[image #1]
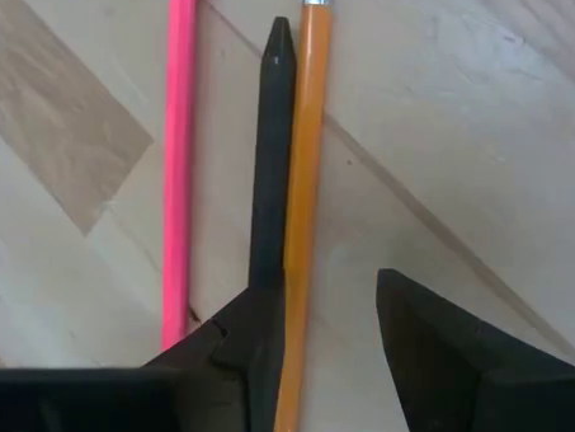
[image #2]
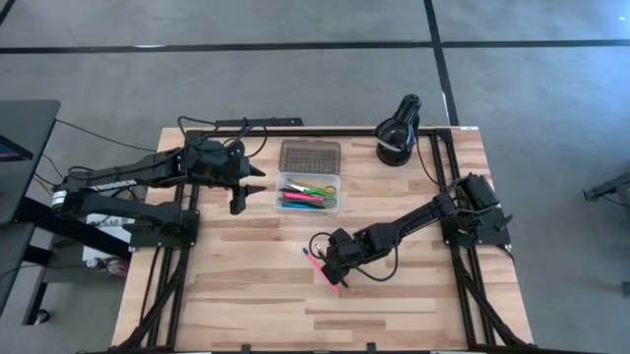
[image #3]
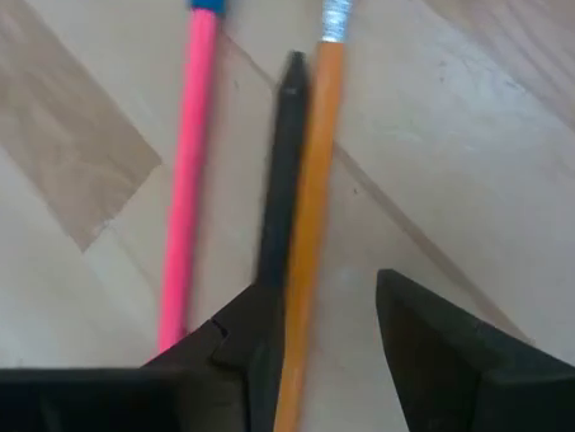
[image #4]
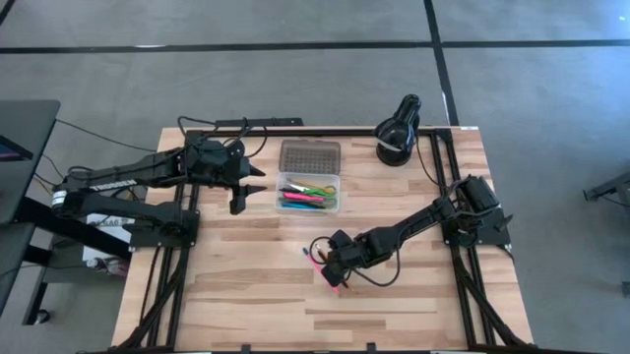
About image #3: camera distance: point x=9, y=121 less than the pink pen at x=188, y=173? No
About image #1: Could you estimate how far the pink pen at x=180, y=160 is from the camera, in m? It's about 0.129 metres away.
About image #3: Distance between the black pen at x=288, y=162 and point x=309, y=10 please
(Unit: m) Estimated: 0.045 metres.
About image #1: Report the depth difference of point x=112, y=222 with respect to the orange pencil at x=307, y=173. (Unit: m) Point x=112, y=222 is farther by 0.030 metres.
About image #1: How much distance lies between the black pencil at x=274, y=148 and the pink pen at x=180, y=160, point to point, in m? approx 0.033 metres
